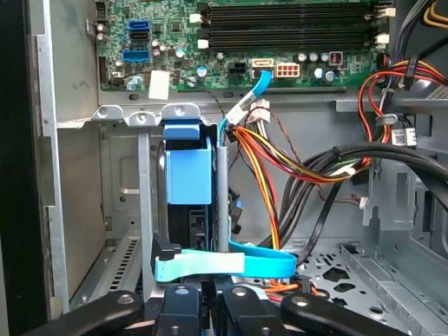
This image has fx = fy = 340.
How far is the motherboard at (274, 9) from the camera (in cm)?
27.3
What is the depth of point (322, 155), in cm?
26.3
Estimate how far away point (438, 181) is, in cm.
20.7
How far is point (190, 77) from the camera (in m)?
0.297
